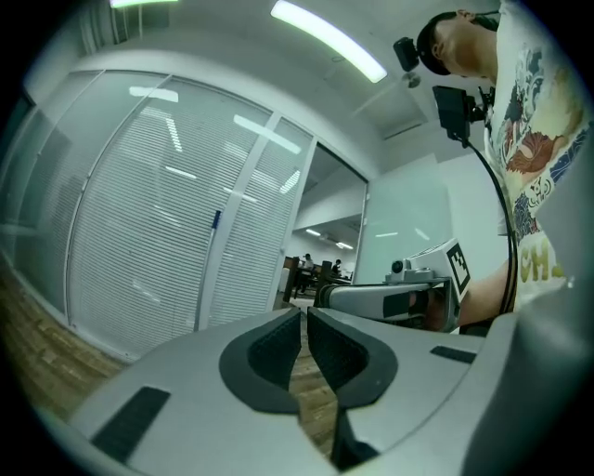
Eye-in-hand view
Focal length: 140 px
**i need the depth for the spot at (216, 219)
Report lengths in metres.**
0.83 m

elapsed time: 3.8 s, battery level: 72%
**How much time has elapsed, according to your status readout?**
3.8 s

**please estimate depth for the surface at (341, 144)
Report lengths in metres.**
1.50 m

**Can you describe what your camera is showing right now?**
Through a round fisheye view, I see gripper jaws in front, a person in a patterned shirt on the right holding a similar device, and glass partitions with blinds in an office-like room.

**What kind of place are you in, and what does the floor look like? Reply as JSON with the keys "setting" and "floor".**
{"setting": "indoor office", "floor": "brown, wood-look"}

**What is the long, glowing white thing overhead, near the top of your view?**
It is a ceiling light.

